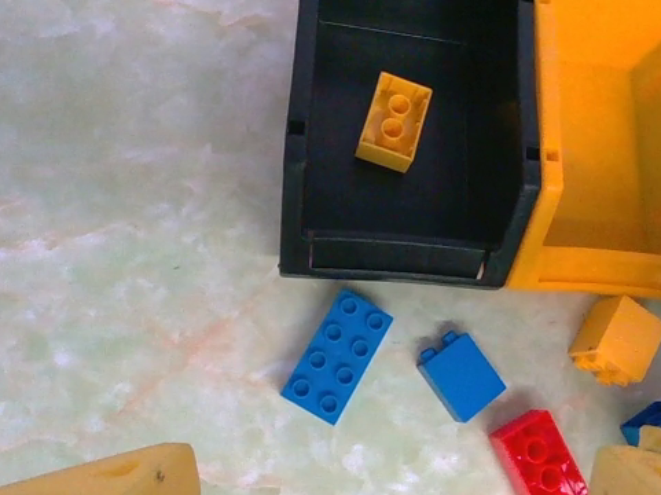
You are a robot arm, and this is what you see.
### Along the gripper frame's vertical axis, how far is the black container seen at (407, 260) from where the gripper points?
The up/down offset of the black container seen at (407, 260) from the tool axis, in the tool frame, is 6.0 centimeters down.

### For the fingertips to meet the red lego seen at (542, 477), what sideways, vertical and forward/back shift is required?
Move the gripper 7.9 centimeters to the right, 16.5 centimeters down and 13.0 centimeters forward.

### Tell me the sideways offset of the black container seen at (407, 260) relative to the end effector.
My estimate is 0.6 centimeters to the right.

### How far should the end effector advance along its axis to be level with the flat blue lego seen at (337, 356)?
15.2 centimeters from the fingertips.

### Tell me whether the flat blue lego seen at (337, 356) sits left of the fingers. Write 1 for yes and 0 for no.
1

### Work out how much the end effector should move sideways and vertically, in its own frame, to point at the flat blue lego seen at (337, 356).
Aligning the claw with the flat blue lego seen at (337, 356) in the end effector's frame takes 3.0 centimeters to the left and 10.3 centimeters down.

